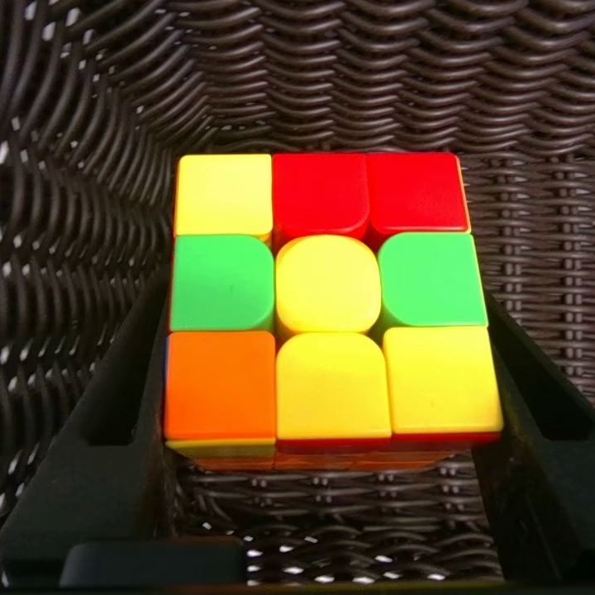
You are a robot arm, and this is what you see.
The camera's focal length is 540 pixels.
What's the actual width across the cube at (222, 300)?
~19mm
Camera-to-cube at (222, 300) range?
~98mm
